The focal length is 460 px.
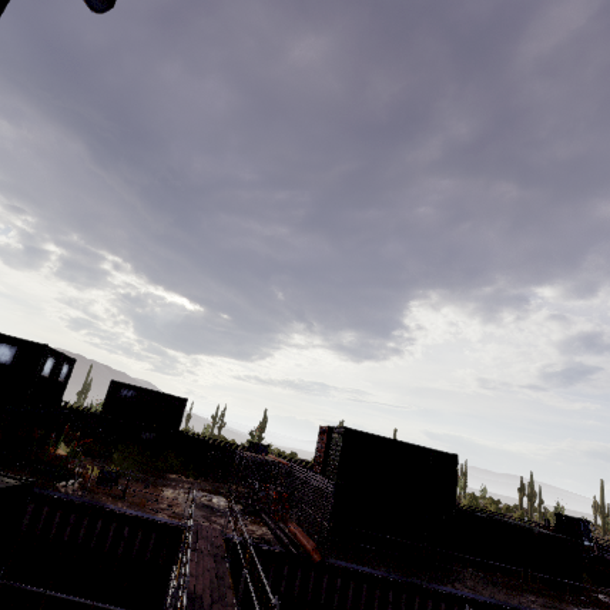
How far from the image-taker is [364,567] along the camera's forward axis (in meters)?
19.2

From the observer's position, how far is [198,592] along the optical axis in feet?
37.1

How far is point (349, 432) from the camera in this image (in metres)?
24.7

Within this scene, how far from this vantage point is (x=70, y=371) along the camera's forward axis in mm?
22724

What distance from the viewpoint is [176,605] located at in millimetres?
10810

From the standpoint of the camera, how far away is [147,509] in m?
18.5

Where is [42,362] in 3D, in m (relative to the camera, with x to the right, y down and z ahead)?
(-11.27, 2.41, 18.55)

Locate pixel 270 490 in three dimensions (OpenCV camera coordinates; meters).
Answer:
(-2.18, 10.19, 26.44)

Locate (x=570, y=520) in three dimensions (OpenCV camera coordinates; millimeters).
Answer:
(15435, 12560, 30504)

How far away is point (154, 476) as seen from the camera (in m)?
29.3

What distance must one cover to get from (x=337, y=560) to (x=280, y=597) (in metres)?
2.73

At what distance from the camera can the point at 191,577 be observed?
39.9ft

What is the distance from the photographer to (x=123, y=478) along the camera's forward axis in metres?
25.3
